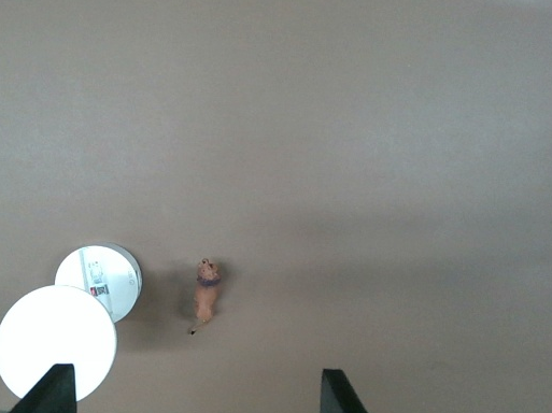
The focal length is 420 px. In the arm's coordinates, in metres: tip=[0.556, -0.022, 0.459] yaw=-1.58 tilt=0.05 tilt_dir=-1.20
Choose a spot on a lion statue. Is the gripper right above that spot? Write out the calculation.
Lion statue: pixel (206, 296)
Going straight down, the gripper lands at: (203, 260)
Offset right in the image ≈ 0.002 m
Offset up in the image ≈ -0.050 m
Image right, in the arm's axes = (cos(yaw), sin(yaw)) = (cos(-1.58), sin(-1.58)) = (-0.009, -1.000)
Image up, in the arm's axes = (-sin(yaw), cos(yaw)) = (1.000, -0.009)
Move = offset right × image right + offset up × image up = 0.002 × (-0.009, -1.000) + (-0.050) × (1.000, -0.009) = (-0.050, -0.002) m
Goal = tip + move = (0.556, -0.022) + (-0.050, -0.002) = (0.506, -0.024) m
Distance to move = √((-0.050)² + (-0.002)²) = 0.050 m
Lined up (within 0.02 m)? 0.050 ≥ 0.02, so no
